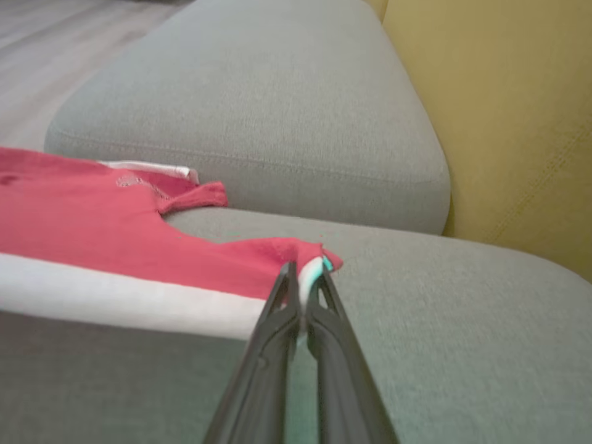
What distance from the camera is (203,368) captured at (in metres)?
0.150

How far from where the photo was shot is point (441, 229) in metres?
0.436

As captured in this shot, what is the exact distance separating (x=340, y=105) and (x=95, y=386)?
42.5cm

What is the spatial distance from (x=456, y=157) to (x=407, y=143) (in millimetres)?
91

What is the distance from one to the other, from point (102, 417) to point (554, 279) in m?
0.352

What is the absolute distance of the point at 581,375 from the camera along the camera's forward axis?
0.619ft

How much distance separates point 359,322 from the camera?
0.630 feet

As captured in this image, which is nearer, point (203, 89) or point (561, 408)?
point (561, 408)

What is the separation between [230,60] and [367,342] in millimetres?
468

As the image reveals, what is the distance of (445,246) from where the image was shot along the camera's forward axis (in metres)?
0.277

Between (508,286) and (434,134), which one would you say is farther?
(434,134)

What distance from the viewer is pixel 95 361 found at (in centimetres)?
14.9

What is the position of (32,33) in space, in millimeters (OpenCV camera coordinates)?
(-1240, -891, 1457)

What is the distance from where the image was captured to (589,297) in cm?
25.6

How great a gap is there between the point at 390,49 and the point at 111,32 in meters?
1.491

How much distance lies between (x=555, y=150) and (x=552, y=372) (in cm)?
23.7

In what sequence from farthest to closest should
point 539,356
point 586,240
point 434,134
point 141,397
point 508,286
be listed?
point 434,134
point 586,240
point 508,286
point 539,356
point 141,397

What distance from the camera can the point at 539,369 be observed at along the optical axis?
186 mm

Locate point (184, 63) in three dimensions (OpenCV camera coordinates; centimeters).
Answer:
(-16.5, -23.3, 46.9)

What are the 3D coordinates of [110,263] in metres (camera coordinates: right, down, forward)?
(-0.107, 0.024, 0.175)

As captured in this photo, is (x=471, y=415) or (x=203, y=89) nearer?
(x=471, y=415)

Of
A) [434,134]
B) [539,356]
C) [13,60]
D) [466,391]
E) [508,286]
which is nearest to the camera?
[466,391]

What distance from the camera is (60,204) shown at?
0.224 meters
